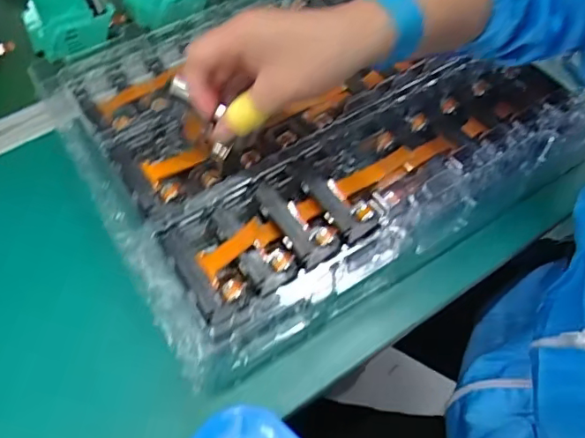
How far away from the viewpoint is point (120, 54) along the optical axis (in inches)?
17.00

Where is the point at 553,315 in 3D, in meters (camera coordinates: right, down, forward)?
(0.158, 0.057, 0.346)

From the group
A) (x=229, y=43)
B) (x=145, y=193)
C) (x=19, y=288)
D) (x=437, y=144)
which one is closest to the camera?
(x=229, y=43)

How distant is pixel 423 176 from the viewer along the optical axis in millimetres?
402

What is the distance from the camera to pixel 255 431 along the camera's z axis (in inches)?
11.62

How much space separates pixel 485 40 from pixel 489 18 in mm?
19

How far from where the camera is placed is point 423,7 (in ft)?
1.104

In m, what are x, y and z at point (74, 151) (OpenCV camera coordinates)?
(-0.165, -0.052, 0.403)

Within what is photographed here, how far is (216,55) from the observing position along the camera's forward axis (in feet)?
1.092

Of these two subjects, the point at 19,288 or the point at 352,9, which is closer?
the point at 352,9

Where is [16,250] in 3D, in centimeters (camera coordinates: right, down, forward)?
(-24.5, 2.8, 47.5)

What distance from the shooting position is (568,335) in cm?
30.4

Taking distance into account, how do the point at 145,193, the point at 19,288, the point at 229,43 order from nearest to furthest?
the point at 229,43 < the point at 145,193 < the point at 19,288

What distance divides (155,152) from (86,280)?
17.0 centimetres

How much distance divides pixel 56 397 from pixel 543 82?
0.525 meters

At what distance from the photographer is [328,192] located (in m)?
0.371

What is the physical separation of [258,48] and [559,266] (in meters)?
0.355

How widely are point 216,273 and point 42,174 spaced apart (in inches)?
8.41

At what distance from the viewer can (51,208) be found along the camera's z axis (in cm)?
46.8

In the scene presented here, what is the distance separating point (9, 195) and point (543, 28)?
42.7 cm

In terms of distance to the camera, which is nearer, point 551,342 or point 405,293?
point 551,342

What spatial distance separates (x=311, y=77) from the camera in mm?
342

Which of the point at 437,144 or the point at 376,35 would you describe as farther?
the point at 437,144
